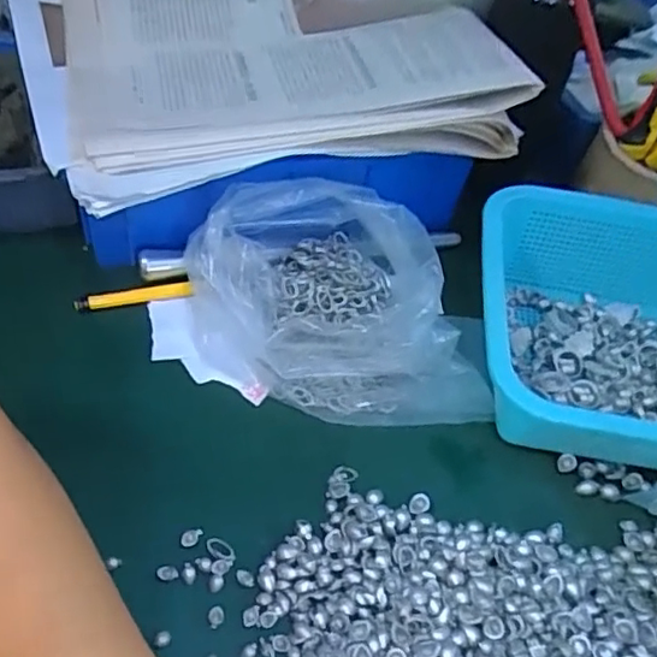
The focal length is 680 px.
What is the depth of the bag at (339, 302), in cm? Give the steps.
Edges: (193, 327), (458, 329)
Actual span ≈ 16.9 cm
Span in the image = √((458 - 193)² + (329 - 327)²) = 265 px
Depth = focal length · actual span / span in the image = 680 · 16.9 / 265 = 43.4 cm
